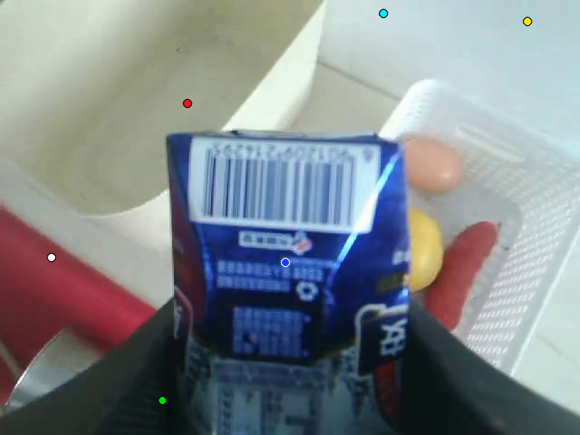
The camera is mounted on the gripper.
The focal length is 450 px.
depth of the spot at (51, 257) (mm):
377
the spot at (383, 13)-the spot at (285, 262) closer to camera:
spot at (285, 262)
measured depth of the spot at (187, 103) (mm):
424
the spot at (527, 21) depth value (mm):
284
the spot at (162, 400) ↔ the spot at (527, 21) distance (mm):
304
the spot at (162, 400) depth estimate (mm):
88
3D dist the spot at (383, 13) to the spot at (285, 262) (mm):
318
